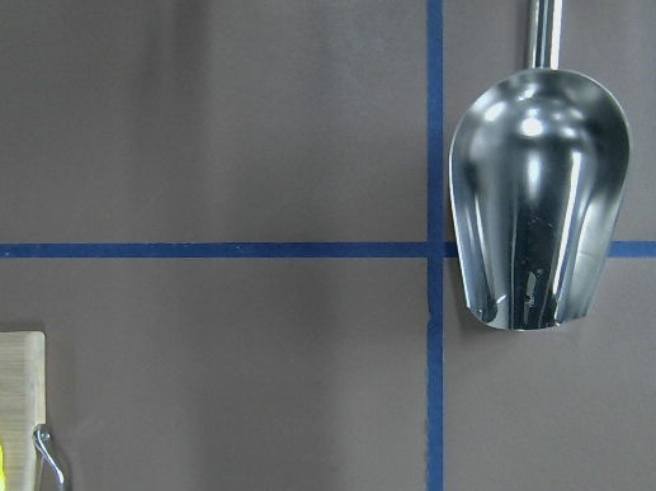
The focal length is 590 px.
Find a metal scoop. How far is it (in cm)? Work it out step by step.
Location: (541, 145)
Edge pixels: (508, 328), (559, 41)
Span in pixels = √((559 − 508)² + (328 − 41)²) = 291 px
True span ≈ 16.5 cm
Depth = focal length × true span ÷ span in pixels = 590 × 16.5 ÷ 291 = 33.5 cm
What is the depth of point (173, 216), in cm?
39.4
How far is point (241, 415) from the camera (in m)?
0.382
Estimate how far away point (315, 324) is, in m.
0.379
